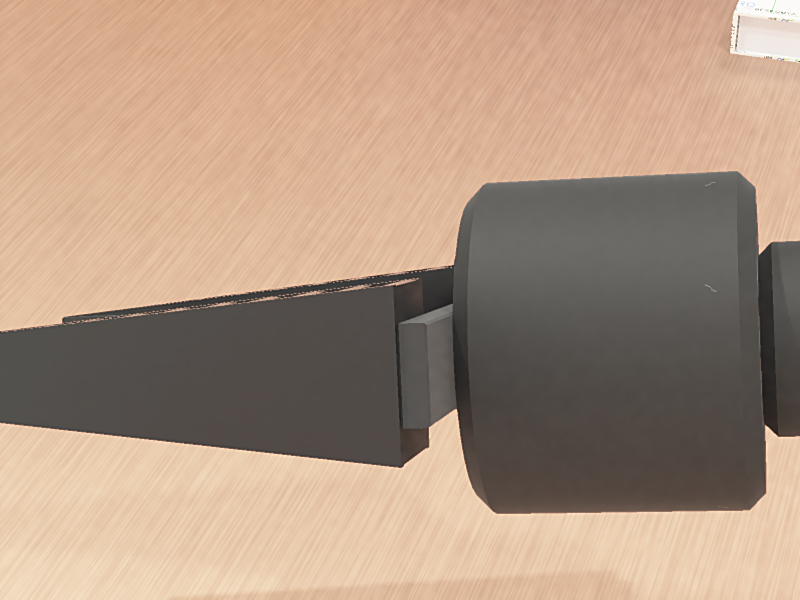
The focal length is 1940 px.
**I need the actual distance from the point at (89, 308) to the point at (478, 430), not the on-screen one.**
About 266 mm.

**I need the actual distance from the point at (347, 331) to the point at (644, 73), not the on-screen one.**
About 433 mm.

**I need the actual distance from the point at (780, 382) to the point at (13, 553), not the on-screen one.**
About 235 mm.

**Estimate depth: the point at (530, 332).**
About 399 mm.

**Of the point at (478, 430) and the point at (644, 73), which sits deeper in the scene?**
The point at (644, 73).

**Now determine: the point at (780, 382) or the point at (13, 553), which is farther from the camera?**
The point at (13, 553).

